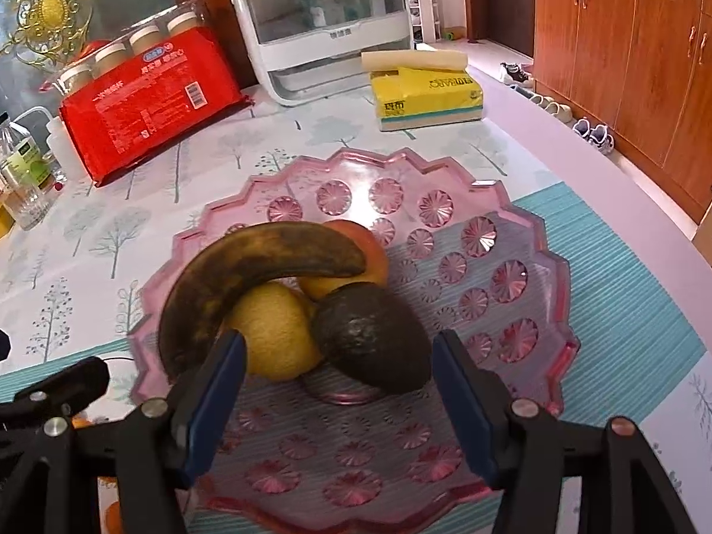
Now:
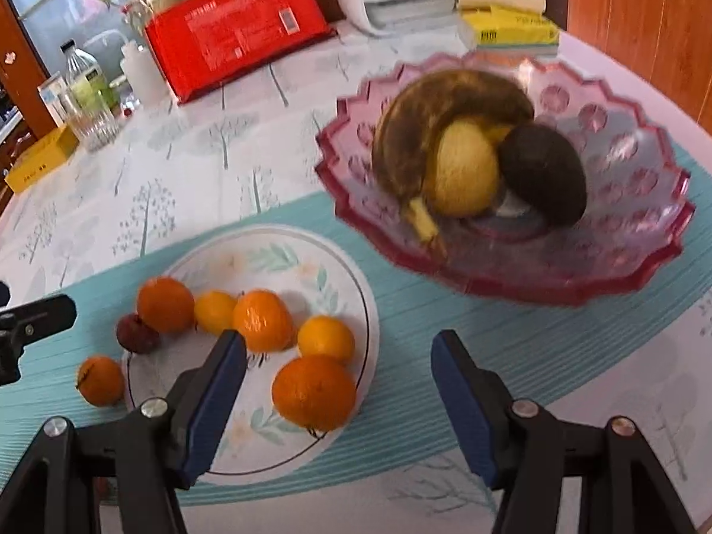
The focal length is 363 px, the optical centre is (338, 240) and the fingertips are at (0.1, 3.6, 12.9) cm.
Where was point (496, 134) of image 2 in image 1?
[324, 287]
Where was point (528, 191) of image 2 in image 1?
[344, 366]
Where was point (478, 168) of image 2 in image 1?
[277, 347]
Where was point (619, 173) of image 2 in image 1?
[495, 320]
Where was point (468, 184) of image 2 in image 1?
[271, 357]
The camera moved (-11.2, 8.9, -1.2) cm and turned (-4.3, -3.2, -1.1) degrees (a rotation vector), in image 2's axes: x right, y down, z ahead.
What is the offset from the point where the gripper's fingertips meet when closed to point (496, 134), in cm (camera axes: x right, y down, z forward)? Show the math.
Same point in image 1: (324, 287)
Lens distortion: too large to triangulate
Estimated depth ≈ 22.6 cm
Right of the camera ≈ 10.9 cm
Down from the camera ≈ -7.3 cm
Offset = (right, down, depth) - fingertips = (10.9, -7.3, 22.6) - (0.1, 3.6, 12.9) = (10.8, -10.9, 9.7) cm
Would the fingertips close on that exact spot? no
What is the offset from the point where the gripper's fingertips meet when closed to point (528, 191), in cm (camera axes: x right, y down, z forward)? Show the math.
Same point in image 1: (344, 366)
Lens distortion: too large to triangulate
Estimated depth ≈ 21.1 cm
Right of the camera ≈ 12.3 cm
Down from the camera ≈ -3.2 cm
Offset = (right, down, depth) - fingertips = (12.3, -3.2, 21.1) - (0.1, 3.6, 12.9) = (12.2, -6.8, 8.2) cm
Would the fingertips close on that exact spot? no
